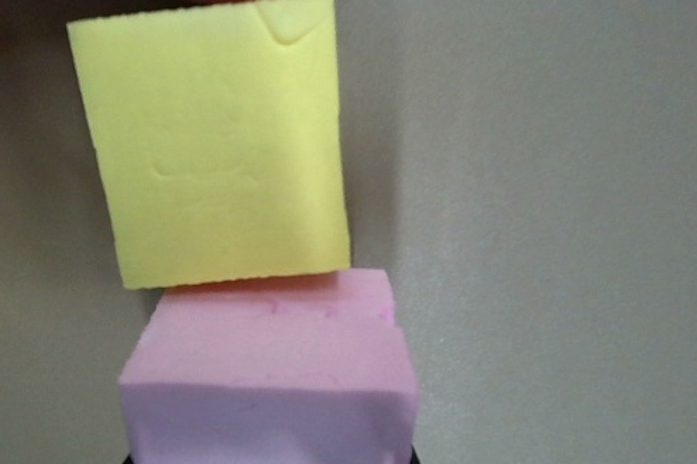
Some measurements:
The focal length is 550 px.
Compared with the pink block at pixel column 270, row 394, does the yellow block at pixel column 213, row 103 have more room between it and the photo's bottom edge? yes
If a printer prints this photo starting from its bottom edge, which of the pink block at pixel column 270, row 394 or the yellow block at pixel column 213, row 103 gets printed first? the pink block
